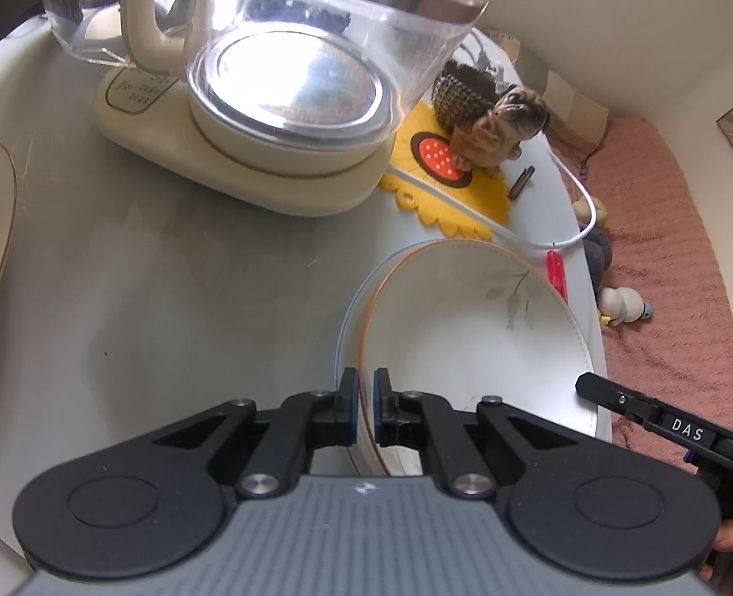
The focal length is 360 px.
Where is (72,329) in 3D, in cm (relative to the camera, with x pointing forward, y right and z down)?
(15.7, -17.1, 1.9)

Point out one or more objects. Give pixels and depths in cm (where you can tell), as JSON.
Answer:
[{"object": "glass kettle", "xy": [280, 86]}, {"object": "round table", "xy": [174, 279], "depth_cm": 19.5}, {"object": "white leaf-patterned plate", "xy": [469, 337], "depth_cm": 23.1}]

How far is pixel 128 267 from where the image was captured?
185 millimetres

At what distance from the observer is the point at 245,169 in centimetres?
20.4

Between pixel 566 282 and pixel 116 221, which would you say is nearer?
pixel 116 221

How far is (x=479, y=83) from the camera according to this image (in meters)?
0.318

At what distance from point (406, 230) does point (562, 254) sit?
0.217m

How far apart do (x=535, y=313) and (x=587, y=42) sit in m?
1.646

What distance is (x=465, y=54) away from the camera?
45.6cm

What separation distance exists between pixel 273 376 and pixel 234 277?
6.5cm

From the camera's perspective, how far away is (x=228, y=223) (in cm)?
22.2

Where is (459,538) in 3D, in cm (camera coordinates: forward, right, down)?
(4.6, 1.4, 3.7)

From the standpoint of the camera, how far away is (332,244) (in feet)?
0.819

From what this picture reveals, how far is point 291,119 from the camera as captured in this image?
19.1cm

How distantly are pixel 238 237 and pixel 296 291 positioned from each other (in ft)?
0.173

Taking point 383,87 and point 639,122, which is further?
point 639,122

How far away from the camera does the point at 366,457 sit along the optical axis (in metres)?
0.151

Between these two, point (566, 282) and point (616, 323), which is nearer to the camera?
point (566, 282)
